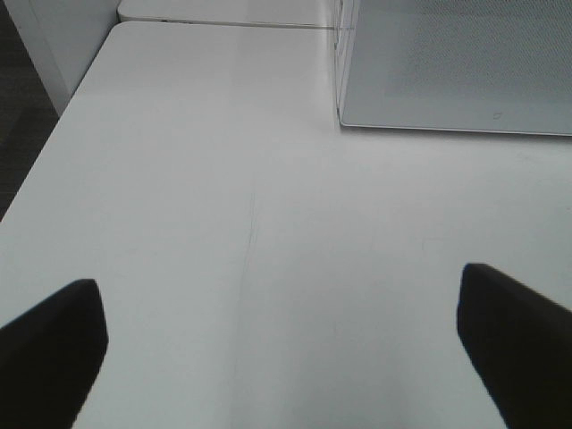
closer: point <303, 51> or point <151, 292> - point <151, 292>
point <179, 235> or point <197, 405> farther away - point <179, 235>
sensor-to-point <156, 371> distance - 14 inches
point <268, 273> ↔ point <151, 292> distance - 4 inches
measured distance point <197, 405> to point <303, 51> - 21 inches
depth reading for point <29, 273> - 17 inches
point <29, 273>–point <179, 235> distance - 6 inches
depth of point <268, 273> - 17 inches
